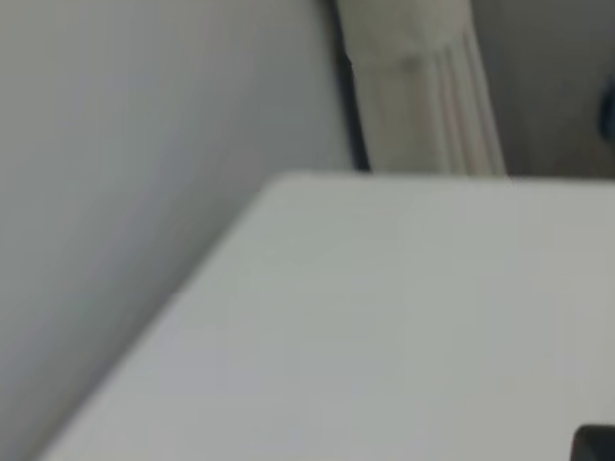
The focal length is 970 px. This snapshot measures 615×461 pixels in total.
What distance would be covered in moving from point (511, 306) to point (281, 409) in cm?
20.1

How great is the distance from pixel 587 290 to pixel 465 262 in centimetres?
10.3

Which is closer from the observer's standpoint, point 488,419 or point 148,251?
point 488,419

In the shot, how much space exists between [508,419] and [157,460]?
0.867 feet

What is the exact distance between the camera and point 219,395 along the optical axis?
2.527ft

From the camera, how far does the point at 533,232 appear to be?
83.8 cm

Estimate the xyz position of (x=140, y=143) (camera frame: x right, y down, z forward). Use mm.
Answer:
(-158, -83, 920)

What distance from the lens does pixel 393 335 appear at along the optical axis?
0.780 meters

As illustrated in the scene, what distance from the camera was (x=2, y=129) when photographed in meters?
0.763

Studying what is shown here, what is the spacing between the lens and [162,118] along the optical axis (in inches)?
37.28

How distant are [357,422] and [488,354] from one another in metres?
0.116

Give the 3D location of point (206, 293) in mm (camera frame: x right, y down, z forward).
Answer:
(-91, 57, 872)

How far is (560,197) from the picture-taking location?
0.866 meters

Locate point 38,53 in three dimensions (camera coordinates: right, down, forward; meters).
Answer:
(-0.217, -0.144, 0.790)

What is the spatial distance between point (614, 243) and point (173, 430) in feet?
1.272

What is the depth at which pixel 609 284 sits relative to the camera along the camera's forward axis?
774 mm

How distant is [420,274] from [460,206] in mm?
93

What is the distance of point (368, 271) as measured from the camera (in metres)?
0.844

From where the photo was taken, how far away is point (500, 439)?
2.217ft
